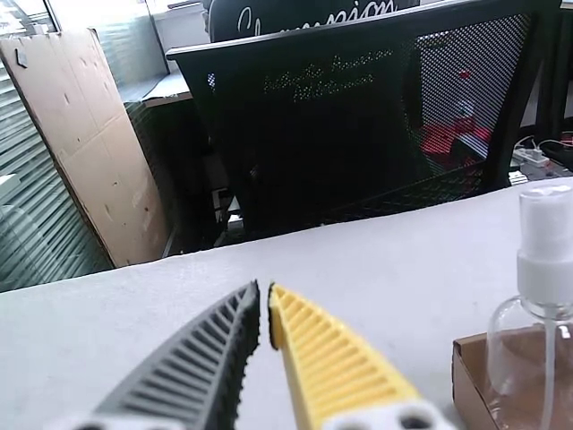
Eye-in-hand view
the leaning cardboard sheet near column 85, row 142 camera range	904 millimeters
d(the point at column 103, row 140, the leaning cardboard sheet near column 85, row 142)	82 millimeters
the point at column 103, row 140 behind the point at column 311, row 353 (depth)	890 millimeters
